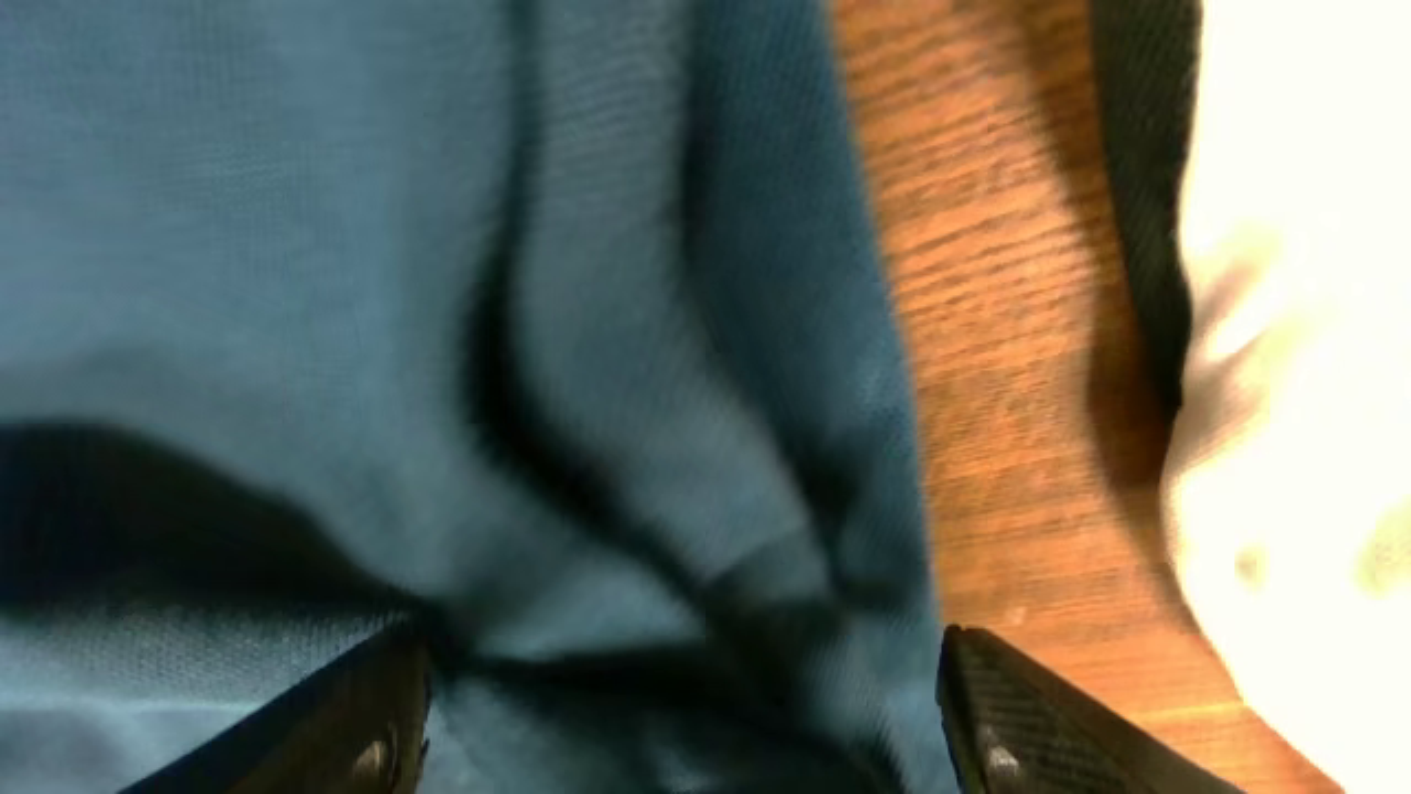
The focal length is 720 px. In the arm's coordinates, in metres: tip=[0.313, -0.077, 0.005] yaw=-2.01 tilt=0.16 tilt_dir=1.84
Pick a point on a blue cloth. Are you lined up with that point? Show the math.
Blue cloth: at (453, 367)
Where the gripper would land: (701, 625)
Offset right in the picture ≈ -0.030 m
Offset up in the picture ≈ 0.038 m
Picture right, in the arm's axes = (cos(yaw), sin(yaw)) = (cos(-2.01), sin(-2.01)) = (-0.425, -0.905)
Picture up, in the arm's axes = (-sin(yaw), cos(yaw)) = (0.905, -0.425)
Move = offset right * picture right + offset up * picture up = -0.030 * (-0.425, -0.905) + 0.038 * (0.905, -0.425) = (0.047, 0.011) m
Target = tip + move = (0.313, -0.077) + (0.047, 0.011) = (0.360, -0.066) m
Length of the move = sqrt(0.047^2 + 0.011^2) = 0.048 m
Lined up (within 0.02 m)? 0.048 >= 0.02, so no
